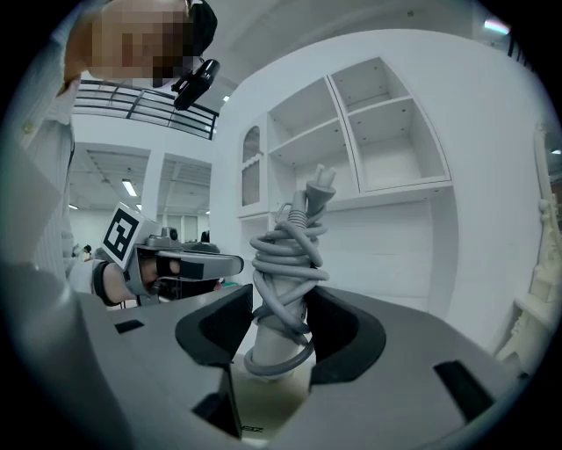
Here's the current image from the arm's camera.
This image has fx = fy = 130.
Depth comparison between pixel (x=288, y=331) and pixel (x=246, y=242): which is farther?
pixel (x=246, y=242)
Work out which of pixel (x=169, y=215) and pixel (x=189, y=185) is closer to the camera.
pixel (x=189, y=185)
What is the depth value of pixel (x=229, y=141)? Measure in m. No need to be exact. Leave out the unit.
1.6
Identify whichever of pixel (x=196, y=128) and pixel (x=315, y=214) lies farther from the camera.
pixel (x=196, y=128)
